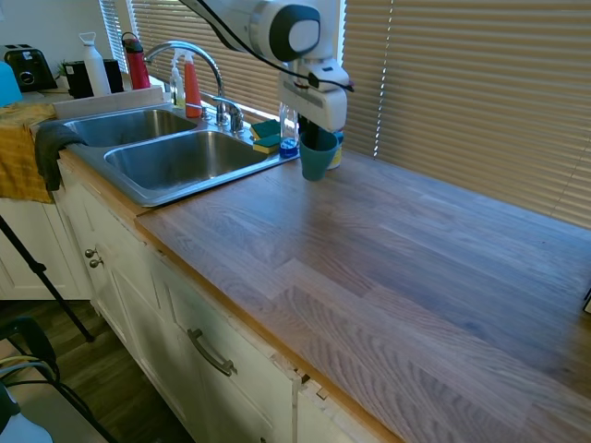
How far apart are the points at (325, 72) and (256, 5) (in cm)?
15.9
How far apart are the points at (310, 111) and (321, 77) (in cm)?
8.8
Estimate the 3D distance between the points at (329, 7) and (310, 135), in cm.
24.1
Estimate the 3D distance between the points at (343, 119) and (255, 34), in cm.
21.8
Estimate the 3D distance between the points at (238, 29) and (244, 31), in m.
0.014
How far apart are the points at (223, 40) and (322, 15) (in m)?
0.177
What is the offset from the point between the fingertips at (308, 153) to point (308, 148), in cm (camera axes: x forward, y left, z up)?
-2.6, 0.1, 0.7
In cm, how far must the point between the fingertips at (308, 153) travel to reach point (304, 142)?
3.2
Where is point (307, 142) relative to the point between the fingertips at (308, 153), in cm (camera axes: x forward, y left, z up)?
-3.5, 0.3, 1.8
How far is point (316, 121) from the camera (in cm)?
72.0
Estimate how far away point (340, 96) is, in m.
0.664
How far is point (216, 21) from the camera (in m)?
0.600
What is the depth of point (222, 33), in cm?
62.3
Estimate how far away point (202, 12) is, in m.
0.571
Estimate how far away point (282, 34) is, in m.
0.556
